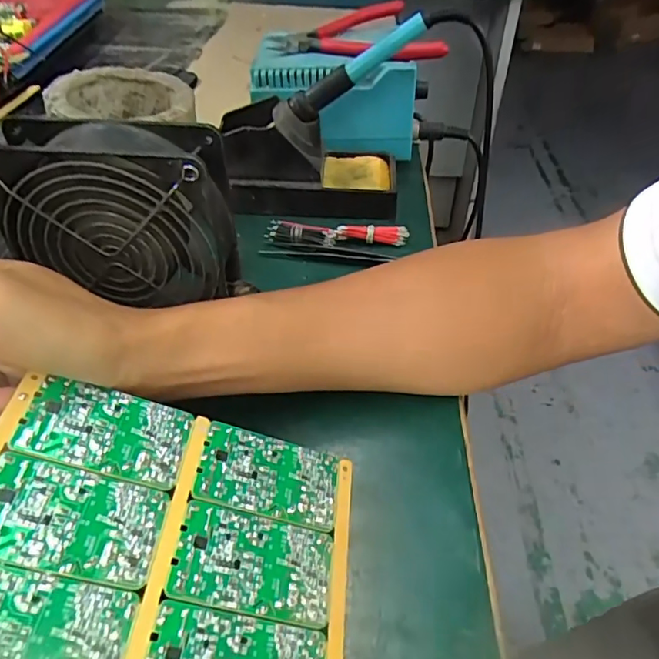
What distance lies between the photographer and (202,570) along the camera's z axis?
197 mm

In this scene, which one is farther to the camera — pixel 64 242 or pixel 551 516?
pixel 551 516

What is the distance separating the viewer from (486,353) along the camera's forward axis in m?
0.284

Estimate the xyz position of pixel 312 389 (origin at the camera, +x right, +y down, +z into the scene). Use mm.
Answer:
(-9, 32, 283)

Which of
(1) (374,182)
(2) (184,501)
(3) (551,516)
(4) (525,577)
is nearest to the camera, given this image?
(2) (184,501)

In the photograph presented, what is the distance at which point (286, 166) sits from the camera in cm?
41.1

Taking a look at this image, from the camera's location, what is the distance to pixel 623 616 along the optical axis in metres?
0.389

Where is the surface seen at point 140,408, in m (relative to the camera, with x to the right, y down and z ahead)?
(-0.081, 0.034, 0.227)

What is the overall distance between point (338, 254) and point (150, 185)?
0.532ft

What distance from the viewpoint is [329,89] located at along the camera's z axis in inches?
15.60

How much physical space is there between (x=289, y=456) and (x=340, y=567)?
5.2cm

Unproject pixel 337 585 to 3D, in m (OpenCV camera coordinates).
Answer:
(0.003, 0.104, 0.214)

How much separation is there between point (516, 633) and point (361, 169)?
839 mm

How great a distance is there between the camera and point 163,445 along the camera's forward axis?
0.726 ft

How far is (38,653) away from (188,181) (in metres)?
0.196

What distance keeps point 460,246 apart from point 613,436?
1.110 meters

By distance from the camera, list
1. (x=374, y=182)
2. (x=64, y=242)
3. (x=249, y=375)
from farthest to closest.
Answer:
(x=374, y=182)
(x=64, y=242)
(x=249, y=375)

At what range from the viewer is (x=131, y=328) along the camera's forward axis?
0.754 feet

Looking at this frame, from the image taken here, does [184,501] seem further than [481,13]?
No

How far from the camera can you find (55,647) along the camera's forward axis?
16.5cm

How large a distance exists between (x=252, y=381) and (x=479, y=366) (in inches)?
4.80

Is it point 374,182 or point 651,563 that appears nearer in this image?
point 374,182

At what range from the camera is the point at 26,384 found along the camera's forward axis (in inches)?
8.42
